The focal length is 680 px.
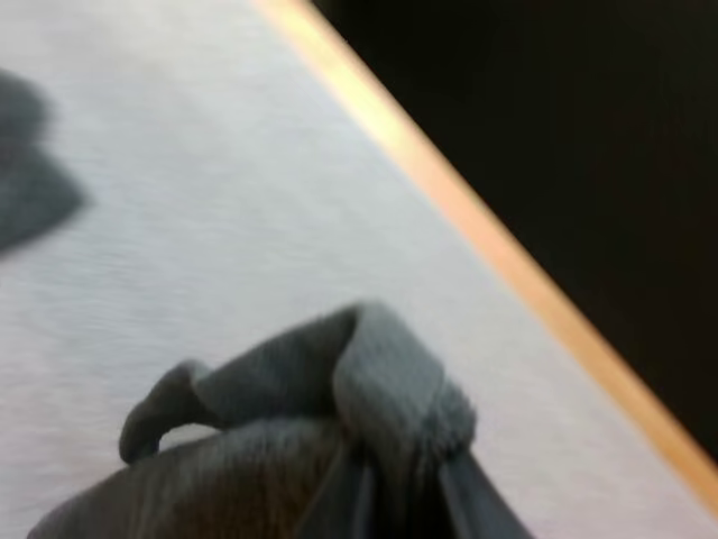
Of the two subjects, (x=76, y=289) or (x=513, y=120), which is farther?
(x=513, y=120)

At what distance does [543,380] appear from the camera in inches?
26.33

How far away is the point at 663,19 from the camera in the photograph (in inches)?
26.17

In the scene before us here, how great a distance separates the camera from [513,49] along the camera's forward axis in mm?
773

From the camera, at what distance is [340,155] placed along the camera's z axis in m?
0.686

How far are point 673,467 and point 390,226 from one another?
1.228 ft

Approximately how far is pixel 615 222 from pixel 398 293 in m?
0.301

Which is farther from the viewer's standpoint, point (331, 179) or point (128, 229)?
point (331, 179)

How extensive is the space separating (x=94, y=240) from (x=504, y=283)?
1.295 feet

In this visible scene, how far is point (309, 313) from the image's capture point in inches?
23.06

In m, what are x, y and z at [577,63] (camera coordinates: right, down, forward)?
(0.224, -0.231, 0.733)

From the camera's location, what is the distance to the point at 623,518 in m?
0.633

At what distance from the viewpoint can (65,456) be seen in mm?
454

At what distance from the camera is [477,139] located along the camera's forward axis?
0.847m

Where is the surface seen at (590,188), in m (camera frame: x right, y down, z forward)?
(0.255, -0.105, 0.783)

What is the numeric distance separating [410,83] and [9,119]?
1.614 ft

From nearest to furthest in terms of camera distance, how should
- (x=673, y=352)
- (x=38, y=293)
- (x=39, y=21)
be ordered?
(x=38, y=293), (x=39, y=21), (x=673, y=352)
